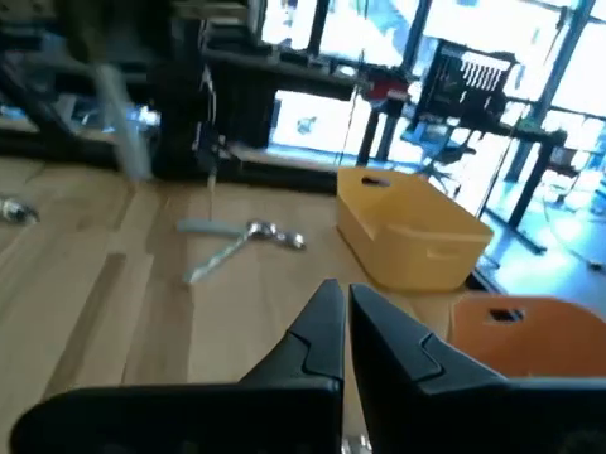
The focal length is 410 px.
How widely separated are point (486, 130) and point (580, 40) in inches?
90.34

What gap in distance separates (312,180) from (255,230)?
209 mm

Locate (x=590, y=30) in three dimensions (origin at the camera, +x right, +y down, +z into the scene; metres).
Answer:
(2.638, -1.805, 3.639)

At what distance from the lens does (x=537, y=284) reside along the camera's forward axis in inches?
95.60

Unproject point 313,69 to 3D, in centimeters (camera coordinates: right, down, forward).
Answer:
(2.7, -39.5, 102.5)

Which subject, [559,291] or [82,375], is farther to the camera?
[559,291]

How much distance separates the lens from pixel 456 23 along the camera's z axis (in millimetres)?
3375

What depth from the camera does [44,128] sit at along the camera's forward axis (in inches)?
22.29

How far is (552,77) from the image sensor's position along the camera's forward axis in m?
3.737

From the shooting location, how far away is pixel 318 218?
59.3 cm

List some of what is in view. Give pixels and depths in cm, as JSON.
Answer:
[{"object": "yellow bin", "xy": [415, 242], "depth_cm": 41.5}]

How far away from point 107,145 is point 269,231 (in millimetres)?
322

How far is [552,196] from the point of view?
3833 mm

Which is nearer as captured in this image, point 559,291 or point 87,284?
point 87,284

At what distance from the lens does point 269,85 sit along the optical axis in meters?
1.006

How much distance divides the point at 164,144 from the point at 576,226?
3923 mm

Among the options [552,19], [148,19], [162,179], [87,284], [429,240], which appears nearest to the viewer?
[148,19]

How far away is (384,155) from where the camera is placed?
3615 mm
